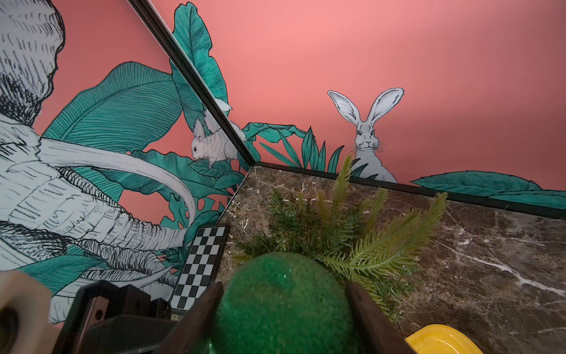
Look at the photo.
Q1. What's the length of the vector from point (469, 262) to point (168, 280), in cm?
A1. 90.0 cm.

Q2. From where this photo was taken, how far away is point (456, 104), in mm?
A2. 380 mm.

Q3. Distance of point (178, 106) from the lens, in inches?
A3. 26.5 in.

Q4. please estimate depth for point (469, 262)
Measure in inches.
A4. 16.9 in.

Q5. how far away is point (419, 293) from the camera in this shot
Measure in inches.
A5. 17.1 in.

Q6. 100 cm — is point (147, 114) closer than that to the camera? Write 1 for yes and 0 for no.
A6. 1

